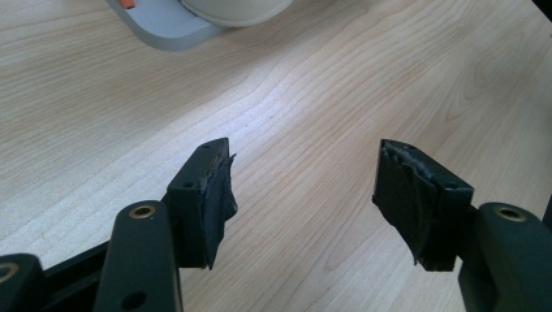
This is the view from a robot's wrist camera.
Query: How far is the point at (x=436, y=39) from me, looking through this camera? (in cm)
Result: That's 29.9 centimetres.
Query: What's the depth to the point at (x=290, y=195)? (in cm)
Result: Around 17.8 centimetres.
Query: What depth would a depth sensor at the camera report for the point at (x=220, y=274)? (in cm)
Result: Its depth is about 14.8 centimetres.
Query: What's the depth of the point at (x=43, y=89) in this frame? (in cm)
Result: 14.9 centimetres or so.
Query: Looking at this photo, what's the depth of the point at (x=42, y=131)? (in cm)
Result: Somewhere near 14.1 centimetres.
Query: The point at (x=179, y=187) nearer to the lens than the point at (x=263, y=245)?
Result: Yes
